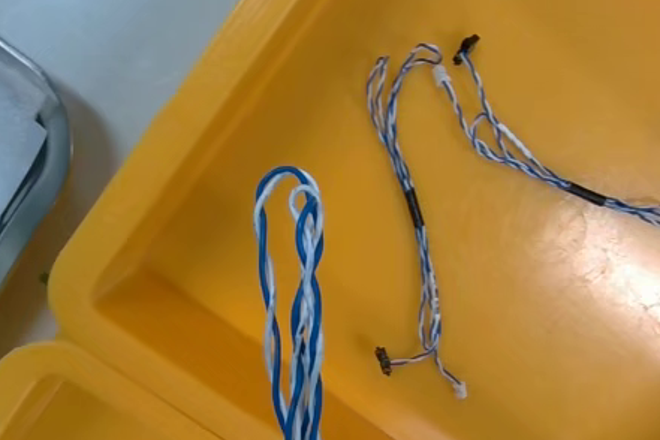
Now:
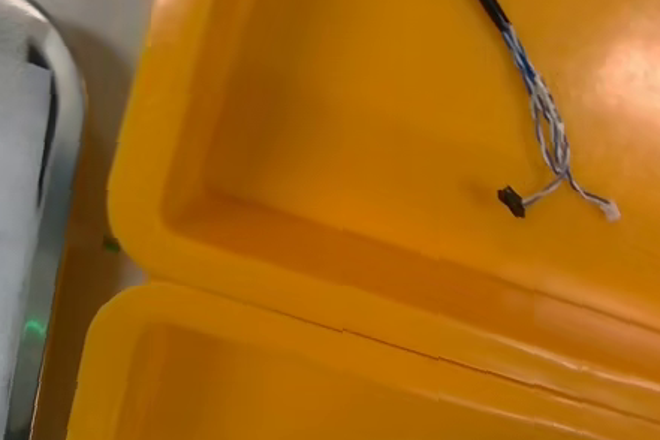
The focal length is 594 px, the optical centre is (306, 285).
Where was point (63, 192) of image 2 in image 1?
[21, 234]
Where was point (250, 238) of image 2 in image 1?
[160, 328]
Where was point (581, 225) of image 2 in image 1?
[434, 394]
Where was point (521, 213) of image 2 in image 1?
[387, 371]
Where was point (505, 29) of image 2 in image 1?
[418, 227]
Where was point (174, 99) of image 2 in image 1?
[133, 213]
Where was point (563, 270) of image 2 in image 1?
[410, 424]
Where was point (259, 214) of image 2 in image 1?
[179, 302]
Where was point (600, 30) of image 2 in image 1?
[490, 254]
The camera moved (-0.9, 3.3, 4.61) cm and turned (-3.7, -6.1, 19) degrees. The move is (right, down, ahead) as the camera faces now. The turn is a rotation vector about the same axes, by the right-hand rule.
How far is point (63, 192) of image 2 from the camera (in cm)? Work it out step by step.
Match in image 1: (21, 234)
Lens distortion: small
With the camera's turn undone = (21, 234) rotated by (3.7, 6.1, -19) degrees = (87, 281)
Shift in y = 281 - 192 = 89 px
Pixels from centre = 281 - 285 = -4 px
Depth = (focal length * move down - pixels from centre * move ahead) / shift = (594 * 3.3 - (-4) * 4.61) / 89 = (1960.2 - (-18.44)) / 89 = 1978.64 / 89 = 22.2 cm
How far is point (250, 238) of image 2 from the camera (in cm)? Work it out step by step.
Match in image 1: (160, 328)
Lens distortion: small
With the camera's turn undone = (160, 328) rotated by (3.7, 6.1, -19) degrees = (240, 324)
Shift in y = 324 - 238 = 86 px
Pixels from centre = 324 - 285 = 39 px
Depth = (focal length * move down - pixels from centre * move ahead) / shift = (594 * 3.3 - 39 * 4.61) / 86 = (1960.2 - 179.79) / 86 = 1780.41 / 86 = 20.7 cm
